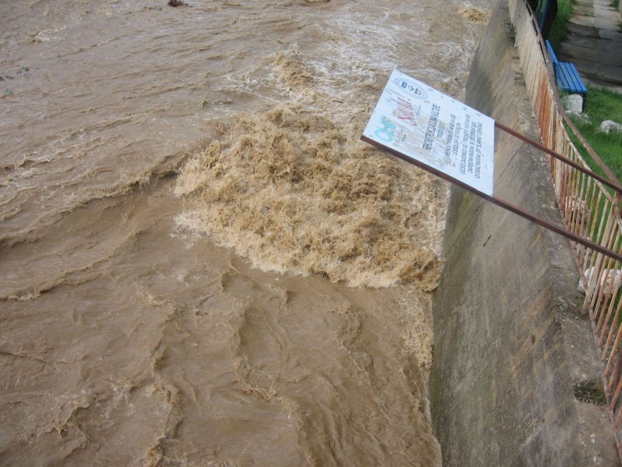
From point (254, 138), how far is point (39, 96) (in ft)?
13.7

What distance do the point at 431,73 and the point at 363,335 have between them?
7990mm

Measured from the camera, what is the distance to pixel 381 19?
14188 millimetres

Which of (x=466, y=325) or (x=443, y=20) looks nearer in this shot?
(x=466, y=325)

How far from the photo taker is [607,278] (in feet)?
12.7

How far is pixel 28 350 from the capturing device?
534cm

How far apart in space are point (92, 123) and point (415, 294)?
6.14 meters

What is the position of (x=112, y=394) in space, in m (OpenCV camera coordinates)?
(-1.90, 1.53, 4.96)

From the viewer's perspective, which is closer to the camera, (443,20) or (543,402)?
(543,402)

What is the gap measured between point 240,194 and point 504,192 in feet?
12.2

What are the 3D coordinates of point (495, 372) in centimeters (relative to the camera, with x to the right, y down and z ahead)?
(158, 118, 444)

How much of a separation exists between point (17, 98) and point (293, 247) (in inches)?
244

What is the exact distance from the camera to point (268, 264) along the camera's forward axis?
6785mm

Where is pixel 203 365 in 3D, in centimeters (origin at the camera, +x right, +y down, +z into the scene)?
(-111, 135, 535)

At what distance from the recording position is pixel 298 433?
477cm

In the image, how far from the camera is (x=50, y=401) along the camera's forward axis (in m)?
4.86

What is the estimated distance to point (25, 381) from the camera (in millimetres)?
5039

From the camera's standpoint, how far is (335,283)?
6609 mm

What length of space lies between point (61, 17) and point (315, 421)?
39.4 ft

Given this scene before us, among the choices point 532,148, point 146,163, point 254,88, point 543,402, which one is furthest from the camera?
point 254,88

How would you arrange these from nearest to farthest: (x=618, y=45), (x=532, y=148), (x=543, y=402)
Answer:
(x=543, y=402), (x=532, y=148), (x=618, y=45)

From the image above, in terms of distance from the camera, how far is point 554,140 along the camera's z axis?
5.79m

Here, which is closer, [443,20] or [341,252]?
[341,252]
